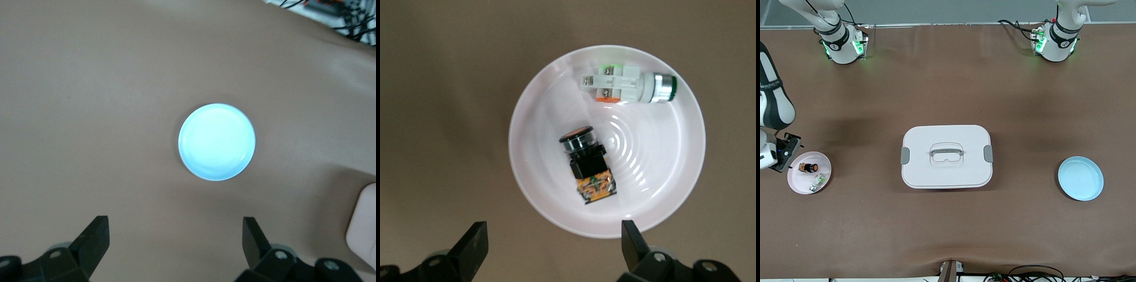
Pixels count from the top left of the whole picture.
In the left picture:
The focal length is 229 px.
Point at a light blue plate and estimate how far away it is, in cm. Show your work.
Location: (216, 141)
Edge pixels: (178, 142), (255, 142)
Size in the image = 255 − 178 = 77 px
Physical size ≈ 18.7 cm
Depth = focal length × physical size / size in the image = 229 × 18.7 / 77 = 55.6 cm
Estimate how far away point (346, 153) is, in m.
0.586
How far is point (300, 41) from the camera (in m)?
0.559
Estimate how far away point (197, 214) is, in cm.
57.6
